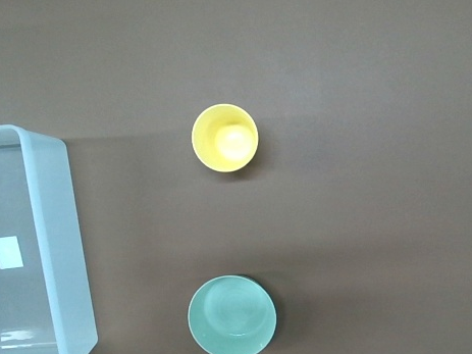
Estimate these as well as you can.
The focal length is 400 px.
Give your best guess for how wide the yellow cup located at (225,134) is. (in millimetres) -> approximately 87 mm
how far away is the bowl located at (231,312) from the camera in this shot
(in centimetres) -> approximately 58.6 cm
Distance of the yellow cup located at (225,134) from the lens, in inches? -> approximately 21.0 in
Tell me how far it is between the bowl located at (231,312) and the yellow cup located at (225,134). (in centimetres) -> approximately 25.7 cm
